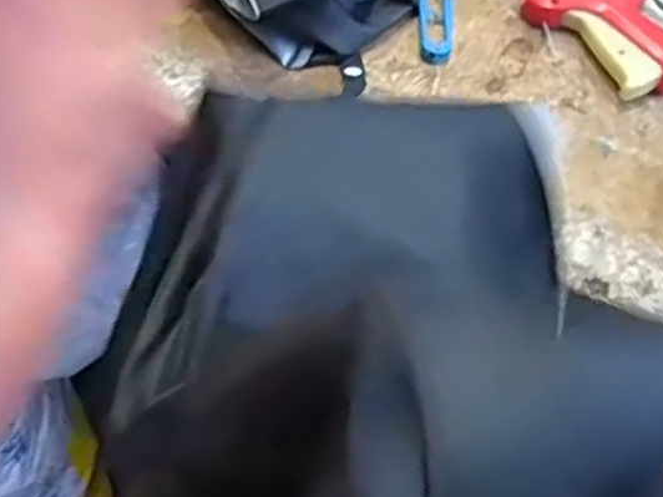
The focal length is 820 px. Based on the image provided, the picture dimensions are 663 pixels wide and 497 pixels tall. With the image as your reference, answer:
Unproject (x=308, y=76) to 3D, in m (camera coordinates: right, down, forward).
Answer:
(-0.016, -0.122, 0.585)

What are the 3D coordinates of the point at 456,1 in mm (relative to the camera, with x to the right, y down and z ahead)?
(97, -190, 623)

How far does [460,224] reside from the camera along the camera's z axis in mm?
271

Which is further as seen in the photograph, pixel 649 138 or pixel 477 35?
pixel 477 35

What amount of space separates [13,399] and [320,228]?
92mm

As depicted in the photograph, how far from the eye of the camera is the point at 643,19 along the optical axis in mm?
583

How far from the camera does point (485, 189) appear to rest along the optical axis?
0.943 feet

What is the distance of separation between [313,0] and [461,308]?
0.365 metres

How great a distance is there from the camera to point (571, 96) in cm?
56.7

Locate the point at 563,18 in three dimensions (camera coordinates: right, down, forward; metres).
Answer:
(0.174, -0.172, 0.596)

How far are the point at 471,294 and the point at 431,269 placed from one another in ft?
0.064

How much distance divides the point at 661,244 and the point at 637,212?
28 mm

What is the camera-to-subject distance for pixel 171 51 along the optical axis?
59.6 cm

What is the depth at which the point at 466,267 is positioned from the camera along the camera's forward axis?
265mm

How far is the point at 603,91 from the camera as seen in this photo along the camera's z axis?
56.6 cm

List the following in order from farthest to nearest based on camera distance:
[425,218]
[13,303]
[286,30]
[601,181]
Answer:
1. [286,30]
2. [601,181]
3. [425,218]
4. [13,303]

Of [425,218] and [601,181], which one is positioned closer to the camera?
[425,218]

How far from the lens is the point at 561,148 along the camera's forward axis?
53.4cm

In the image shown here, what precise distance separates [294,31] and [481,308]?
375 mm

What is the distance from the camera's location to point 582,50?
0.590 m

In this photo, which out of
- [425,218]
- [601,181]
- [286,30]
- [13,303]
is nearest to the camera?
[13,303]

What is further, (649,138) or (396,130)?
(649,138)

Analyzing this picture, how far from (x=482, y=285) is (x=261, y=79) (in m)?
0.358
